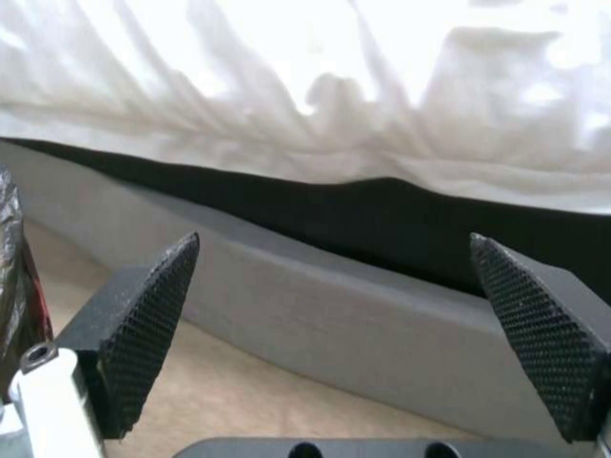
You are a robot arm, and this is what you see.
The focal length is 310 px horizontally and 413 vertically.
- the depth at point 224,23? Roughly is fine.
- 224 millimeters
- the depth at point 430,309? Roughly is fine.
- 363 millimeters
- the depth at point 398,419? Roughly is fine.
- 460 millimeters
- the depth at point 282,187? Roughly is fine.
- 367 millimeters
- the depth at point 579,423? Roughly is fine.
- 75 millimeters
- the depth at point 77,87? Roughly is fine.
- 282 millimeters
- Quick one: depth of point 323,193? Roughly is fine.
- 355 millimeters
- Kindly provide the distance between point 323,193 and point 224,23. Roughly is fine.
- 173 millimeters
